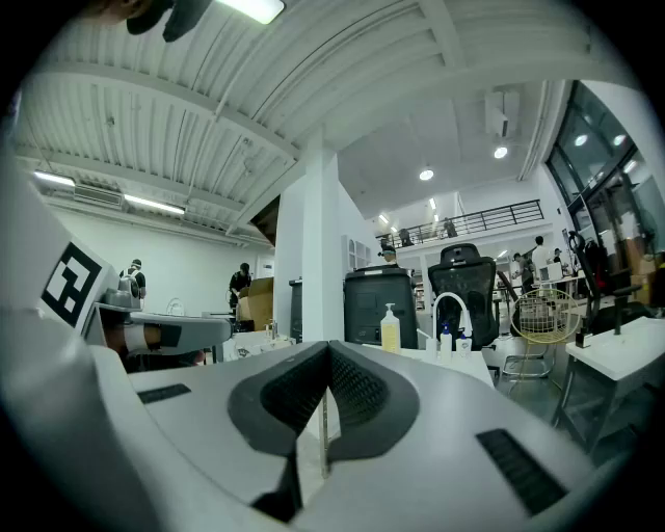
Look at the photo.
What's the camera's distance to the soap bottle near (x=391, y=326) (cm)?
Roughly 77.7cm.
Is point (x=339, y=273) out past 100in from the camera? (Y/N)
N.
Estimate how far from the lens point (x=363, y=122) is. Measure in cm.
Roughly 118.7cm.
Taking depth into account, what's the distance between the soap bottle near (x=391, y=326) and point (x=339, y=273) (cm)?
Roughly 56.9cm.
